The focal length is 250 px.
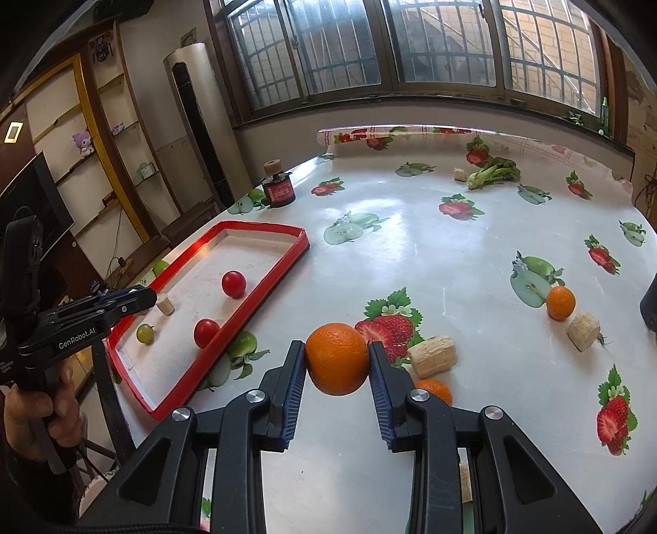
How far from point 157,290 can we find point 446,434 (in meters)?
0.428

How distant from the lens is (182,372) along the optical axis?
0.777ft

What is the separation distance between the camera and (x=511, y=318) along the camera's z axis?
0.207 metres

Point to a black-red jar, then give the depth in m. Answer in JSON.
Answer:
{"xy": [279, 191], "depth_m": 0.464}

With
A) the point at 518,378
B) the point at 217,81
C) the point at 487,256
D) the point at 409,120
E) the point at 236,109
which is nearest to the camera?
the point at 518,378

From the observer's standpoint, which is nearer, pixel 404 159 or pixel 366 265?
pixel 366 265

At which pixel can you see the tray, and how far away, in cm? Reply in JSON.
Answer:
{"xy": [267, 284], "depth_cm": 28.7}

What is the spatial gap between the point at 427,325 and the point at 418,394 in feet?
0.542

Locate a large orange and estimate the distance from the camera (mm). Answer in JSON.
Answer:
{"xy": [338, 358], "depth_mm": 103}

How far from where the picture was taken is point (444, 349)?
7.12 inches

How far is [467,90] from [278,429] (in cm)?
151.8

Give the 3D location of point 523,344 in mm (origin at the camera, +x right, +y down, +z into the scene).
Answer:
(178, 58, 185)

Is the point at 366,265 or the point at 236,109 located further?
the point at 236,109

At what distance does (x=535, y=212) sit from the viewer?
1.044ft

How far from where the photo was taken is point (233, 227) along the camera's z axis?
0.419 meters

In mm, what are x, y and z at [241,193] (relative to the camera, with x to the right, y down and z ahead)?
(-807, -770, 1982)

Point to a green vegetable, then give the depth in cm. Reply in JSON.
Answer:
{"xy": [495, 173], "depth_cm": 39.5}

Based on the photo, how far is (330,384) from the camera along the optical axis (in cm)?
10.4

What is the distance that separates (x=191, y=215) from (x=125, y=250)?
83.0 cm

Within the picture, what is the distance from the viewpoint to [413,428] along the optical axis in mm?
65

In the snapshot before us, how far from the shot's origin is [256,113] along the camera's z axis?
1.777 metres
